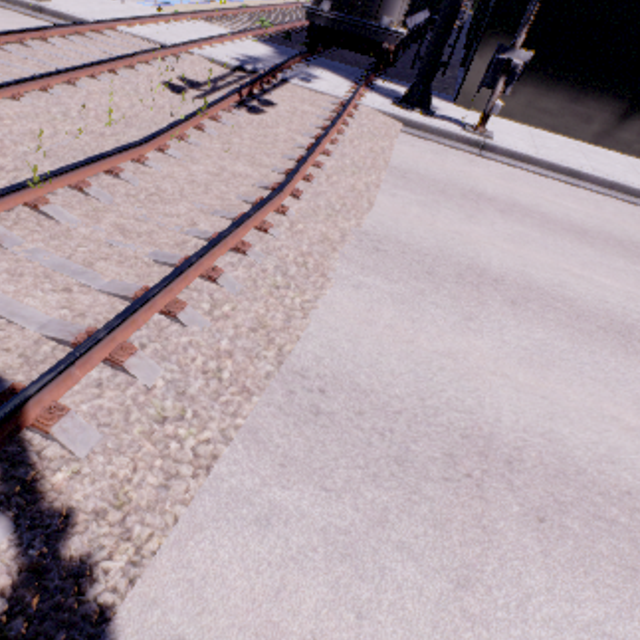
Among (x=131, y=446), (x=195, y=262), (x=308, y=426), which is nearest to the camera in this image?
(x=131, y=446)

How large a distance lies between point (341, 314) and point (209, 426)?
2548 mm

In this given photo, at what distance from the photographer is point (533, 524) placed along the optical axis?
16.2 feet

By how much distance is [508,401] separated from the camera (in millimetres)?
6271

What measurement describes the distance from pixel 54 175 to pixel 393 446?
15.2 feet

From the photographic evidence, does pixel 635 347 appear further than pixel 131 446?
Yes

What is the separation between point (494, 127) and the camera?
16886 mm

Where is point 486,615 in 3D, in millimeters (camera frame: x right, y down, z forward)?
(956, 1763, 4095)

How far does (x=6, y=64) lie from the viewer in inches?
411

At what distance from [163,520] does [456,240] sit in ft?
22.8

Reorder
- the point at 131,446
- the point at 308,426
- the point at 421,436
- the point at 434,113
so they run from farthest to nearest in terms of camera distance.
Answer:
the point at 434,113
the point at 421,436
the point at 308,426
the point at 131,446

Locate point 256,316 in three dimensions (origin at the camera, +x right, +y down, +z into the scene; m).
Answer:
(-0.64, -0.05, 6.03)

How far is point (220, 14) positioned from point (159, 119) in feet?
46.5

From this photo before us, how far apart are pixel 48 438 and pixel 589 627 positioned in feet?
11.6

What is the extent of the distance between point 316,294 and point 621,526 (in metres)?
3.35

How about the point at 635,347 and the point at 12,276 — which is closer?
the point at 12,276

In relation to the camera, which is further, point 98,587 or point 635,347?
point 635,347

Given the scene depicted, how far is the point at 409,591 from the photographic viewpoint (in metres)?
4.04

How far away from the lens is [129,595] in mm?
3356

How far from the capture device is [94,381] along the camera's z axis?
4.39 metres

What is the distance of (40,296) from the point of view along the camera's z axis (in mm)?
5057

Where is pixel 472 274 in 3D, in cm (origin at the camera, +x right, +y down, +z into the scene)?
(191, -62, 870)

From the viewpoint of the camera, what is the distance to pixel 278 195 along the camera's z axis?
27.6 feet
